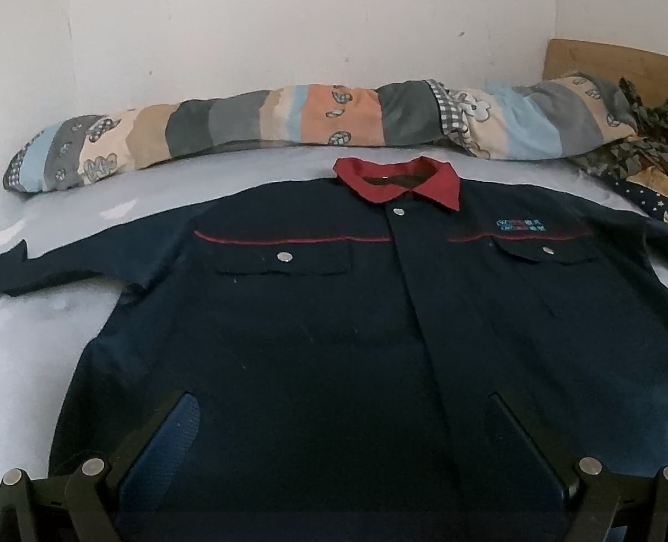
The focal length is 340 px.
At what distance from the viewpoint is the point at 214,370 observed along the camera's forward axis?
20.8 centimetres

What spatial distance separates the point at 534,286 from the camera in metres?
0.269

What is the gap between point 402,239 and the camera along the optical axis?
33.4 cm

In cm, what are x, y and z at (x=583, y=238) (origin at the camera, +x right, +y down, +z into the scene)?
(30.6, -4.6, 33.5)

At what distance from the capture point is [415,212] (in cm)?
38.6

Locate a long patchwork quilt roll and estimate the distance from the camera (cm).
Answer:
(323,115), 66.1 cm

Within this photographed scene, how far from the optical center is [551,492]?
0.055 m

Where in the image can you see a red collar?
(400, 182)

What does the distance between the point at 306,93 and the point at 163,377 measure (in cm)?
68.0

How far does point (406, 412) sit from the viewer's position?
0.178m

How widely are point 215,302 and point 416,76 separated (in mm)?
1199

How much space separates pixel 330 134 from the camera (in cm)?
67.9

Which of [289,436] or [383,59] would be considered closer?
[289,436]

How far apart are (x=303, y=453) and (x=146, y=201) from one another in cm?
51.5

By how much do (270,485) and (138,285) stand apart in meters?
0.201

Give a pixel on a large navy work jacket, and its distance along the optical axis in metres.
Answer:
[345, 322], 0.245 metres

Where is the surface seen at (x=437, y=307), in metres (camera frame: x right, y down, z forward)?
(0.079, 0.028, 0.251)

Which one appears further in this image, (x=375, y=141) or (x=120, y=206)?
(x=375, y=141)

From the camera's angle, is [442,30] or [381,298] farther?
[442,30]

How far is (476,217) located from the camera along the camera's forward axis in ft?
1.251
